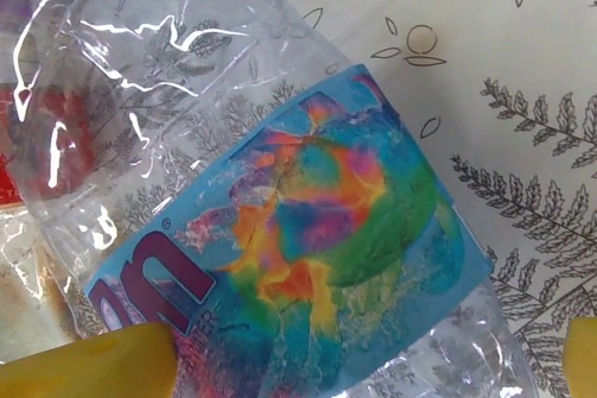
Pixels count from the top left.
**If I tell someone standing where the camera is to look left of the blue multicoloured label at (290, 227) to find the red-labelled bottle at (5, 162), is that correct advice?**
yes

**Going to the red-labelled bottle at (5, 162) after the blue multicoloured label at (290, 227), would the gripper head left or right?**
left

